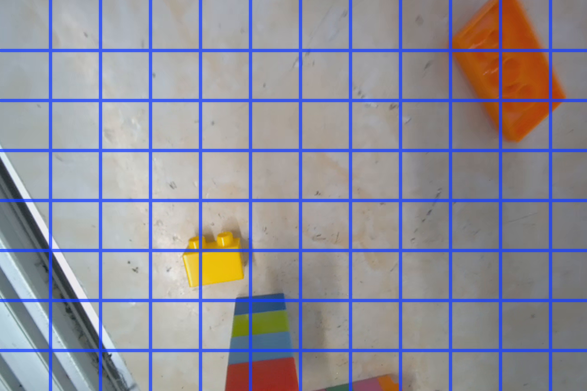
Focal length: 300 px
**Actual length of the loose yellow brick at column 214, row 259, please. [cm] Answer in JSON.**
{"estimate_cm": 3.2}

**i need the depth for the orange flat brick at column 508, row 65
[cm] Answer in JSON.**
{"estimate_cm": 15.3}

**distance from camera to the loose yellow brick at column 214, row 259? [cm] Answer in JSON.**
{"estimate_cm": 16.9}

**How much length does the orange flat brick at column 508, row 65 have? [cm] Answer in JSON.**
{"estimate_cm": 6.5}

